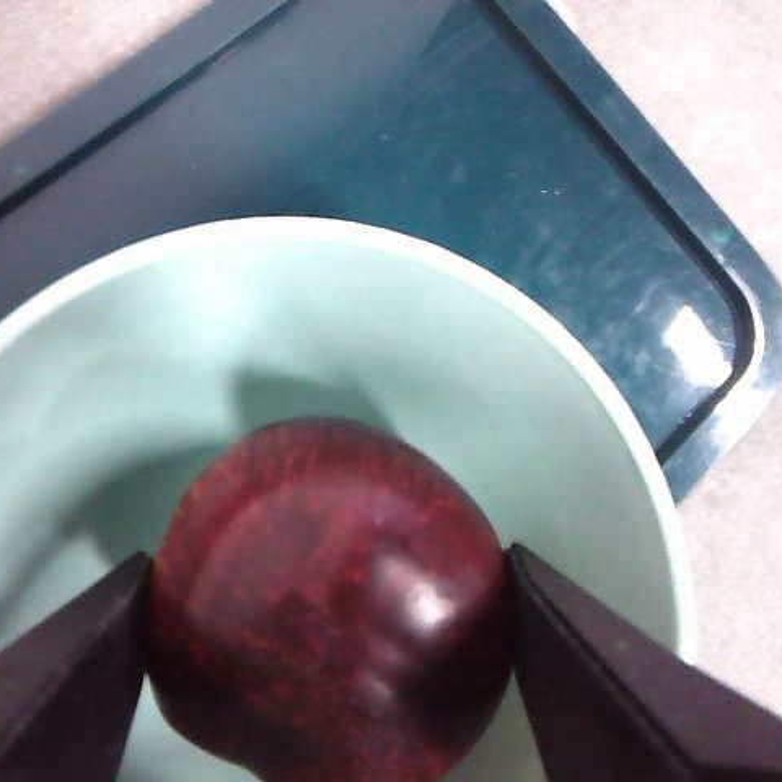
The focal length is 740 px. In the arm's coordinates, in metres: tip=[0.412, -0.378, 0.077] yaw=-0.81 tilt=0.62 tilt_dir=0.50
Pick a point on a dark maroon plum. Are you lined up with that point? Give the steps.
Dark maroon plum: pixel (328, 601)
Spot straight below the gripper: (337, 569)
Error right in the image ≈ -0.006 m
Error up in the image ≈ -0.004 m
Image right, in the arm's axes = (cos(yaw), sin(yaw)) = (cos(-0.81), sin(-0.81)) = (0.689, -0.724)
Image up, in the arm's axes = (-sin(yaw), cos(yaw)) = (0.724, 0.689)
Move = error right · image right + error up · image up = -0.006 · (0.689, -0.724) + (-0.004) · (0.724, 0.689) = (-0.007, 0.002) m
New position = tip + move = (0.412, -0.378) + (-0.007, 0.002) = (0.405, -0.376) m
Distance to move = √((-0.007)² + 0.002²) = 0.007 m
Lined up (within 0.02 m)? 0.007 < 0.02, so yes
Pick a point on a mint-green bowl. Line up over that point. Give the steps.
Mint-green bowl: pixel (287, 310)
Spot straight below the gripper: (337, 569)
Error right in the image ≈ -0.008 m
Error up in the image ≈ 0.047 m
Image right, in the arm's axes = (cos(yaw), sin(yaw)) = (cos(-0.81), sin(-0.81)) = (0.689, -0.724)
Image up, in the arm's axes = (-sin(yaw), cos(yaw)) = (0.724, 0.689)
Move = error right · image right + error up · image up = -0.008 · (0.689, -0.724) + 0.047 · (0.724, 0.689) = (0.029, 0.038) m
New position = tip + move = (0.412, -0.378) + (0.029, 0.038) = (0.441, -0.340) m
Distance to move = √(0.029² + 0.038²) = 0.048 m
Lined up before moving (within 0.02 m)? 0.048 ≥ 0.02, so no
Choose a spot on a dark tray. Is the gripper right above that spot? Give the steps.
Dark tray: pixel (452, 132)
Spot straight below the gripper: (337, 569)
Error right in the image ≈ 0.037 m
Error up in the image ≈ 0.107 m
Image right, in the arm's axes = (cos(yaw), sin(yaw)) = (cos(-0.81), sin(-0.81)) = (0.689, -0.724)
Image up, in the arm's axes = (-sin(yaw), cos(yaw)) = (0.724, 0.689)
Move = error right · image right + error up · image up = 0.037 · (0.689, -0.724) + 0.107 · (0.724, 0.689) = (0.103, 0.047) m
New position = tip + move = (0.412, -0.378) + (0.103, 0.047) = (0.515, -0.331) m
Distance to move = √(0.103² + 0.047²) = 0.113 m
Lined up (within 0.02 m)? 0.113 ≥ 0.02, so no
